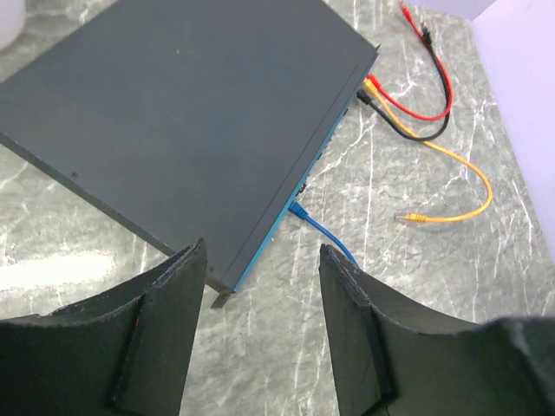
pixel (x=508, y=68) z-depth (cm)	72.6
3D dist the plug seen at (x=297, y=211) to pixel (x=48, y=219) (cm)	26.7
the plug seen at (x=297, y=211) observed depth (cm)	42.6
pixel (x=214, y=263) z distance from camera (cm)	34.1
